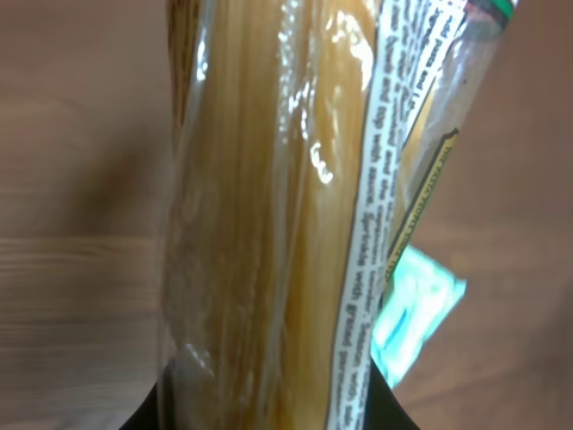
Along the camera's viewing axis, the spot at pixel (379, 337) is 0.394 metres out.
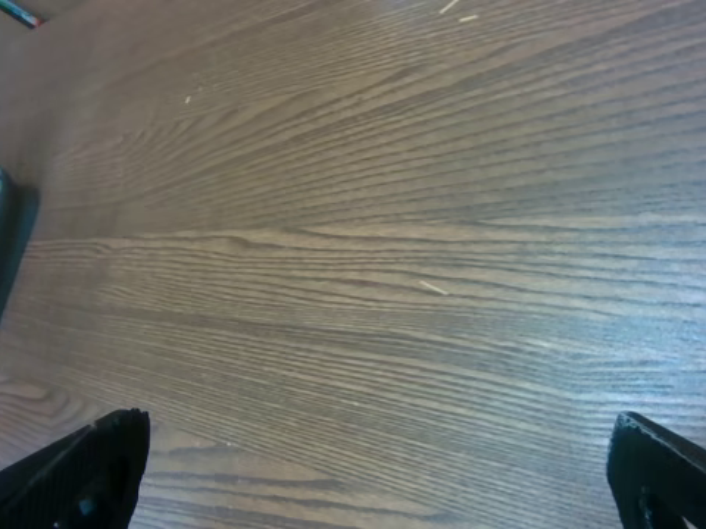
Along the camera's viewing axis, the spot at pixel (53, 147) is 0.651 metres out.
